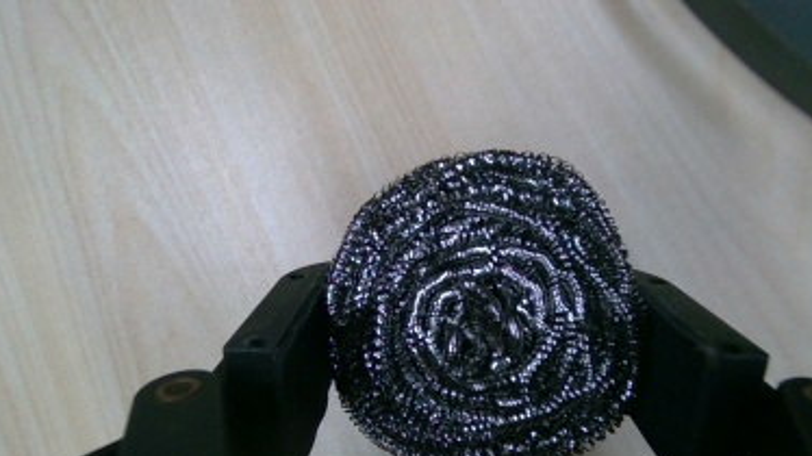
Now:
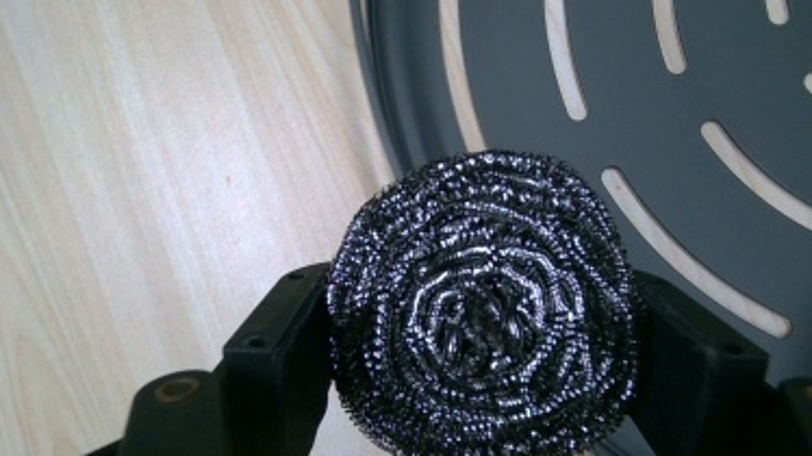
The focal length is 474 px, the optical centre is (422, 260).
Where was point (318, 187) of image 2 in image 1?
out of view
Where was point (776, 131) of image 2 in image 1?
out of view
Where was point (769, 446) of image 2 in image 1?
on the gripper
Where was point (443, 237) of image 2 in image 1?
moved
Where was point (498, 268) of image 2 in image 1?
moved
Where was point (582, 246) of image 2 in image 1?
on the gripper
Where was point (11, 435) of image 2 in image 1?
[56, 222]
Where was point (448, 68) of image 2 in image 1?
out of view
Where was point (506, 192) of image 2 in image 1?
moved
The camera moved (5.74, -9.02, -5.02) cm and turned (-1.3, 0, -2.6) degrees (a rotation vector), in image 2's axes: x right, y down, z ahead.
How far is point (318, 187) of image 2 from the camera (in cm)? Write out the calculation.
Same point in image 1: out of view, so can't triangulate
Depth ≈ 18.4 cm
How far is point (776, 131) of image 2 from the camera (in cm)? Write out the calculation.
Same point in image 1: out of view, so can't triangulate
Depth ≈ 17.1 cm
